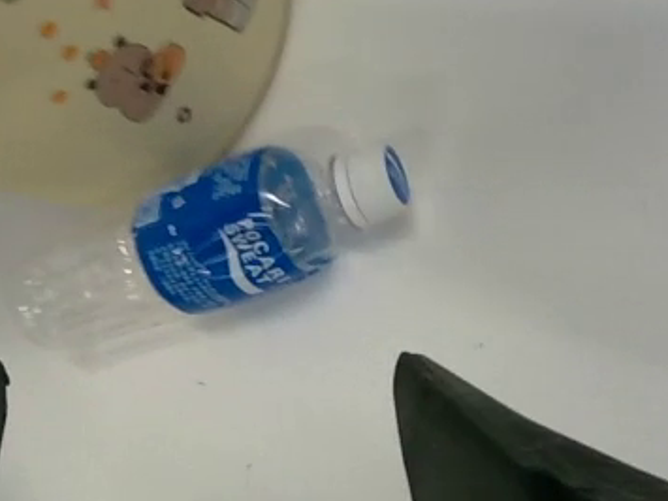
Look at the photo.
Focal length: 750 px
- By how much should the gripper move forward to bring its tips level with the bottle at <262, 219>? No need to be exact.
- Something like 5 inches.
